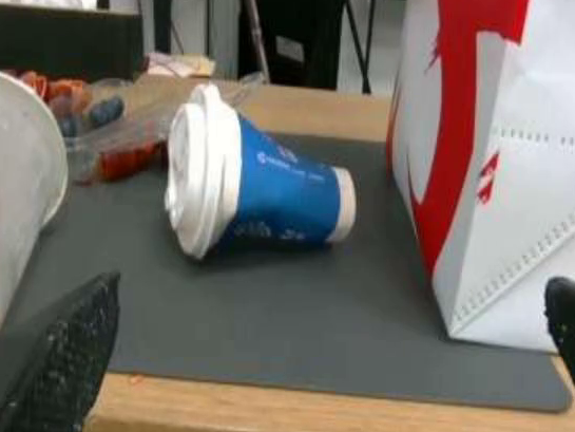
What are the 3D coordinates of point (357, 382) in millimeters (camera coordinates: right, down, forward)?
(39, 71, 284)

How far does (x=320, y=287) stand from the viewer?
1.183 feet

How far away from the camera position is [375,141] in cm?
64.8

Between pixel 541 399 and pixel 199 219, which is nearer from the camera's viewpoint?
pixel 541 399

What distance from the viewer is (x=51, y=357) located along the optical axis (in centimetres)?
8.9

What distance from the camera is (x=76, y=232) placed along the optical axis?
1.305 ft

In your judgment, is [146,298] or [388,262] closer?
[146,298]

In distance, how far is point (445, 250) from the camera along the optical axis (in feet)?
1.07

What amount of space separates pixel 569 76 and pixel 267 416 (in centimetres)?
20.5

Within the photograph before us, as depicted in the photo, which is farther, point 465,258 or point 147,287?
point 147,287

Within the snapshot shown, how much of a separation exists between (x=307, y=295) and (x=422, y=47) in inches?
6.43

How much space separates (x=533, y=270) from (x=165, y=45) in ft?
4.42

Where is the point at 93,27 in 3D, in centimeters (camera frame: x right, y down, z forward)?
(-28.1, -20.2, 75.5)

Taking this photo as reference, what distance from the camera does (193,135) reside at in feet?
1.15

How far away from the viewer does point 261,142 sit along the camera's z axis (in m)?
0.36

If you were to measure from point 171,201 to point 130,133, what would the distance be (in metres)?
0.18

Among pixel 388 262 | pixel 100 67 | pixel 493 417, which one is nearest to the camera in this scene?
pixel 493 417

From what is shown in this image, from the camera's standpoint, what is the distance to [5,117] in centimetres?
33.0

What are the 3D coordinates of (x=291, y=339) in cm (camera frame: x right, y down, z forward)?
(0.2, 5.7, 31.2)

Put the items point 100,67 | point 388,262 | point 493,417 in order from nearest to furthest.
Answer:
1. point 493,417
2. point 388,262
3. point 100,67

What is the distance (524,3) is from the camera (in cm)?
26.1

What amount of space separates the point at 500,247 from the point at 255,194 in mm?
157

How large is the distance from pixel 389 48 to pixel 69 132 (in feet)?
7.93
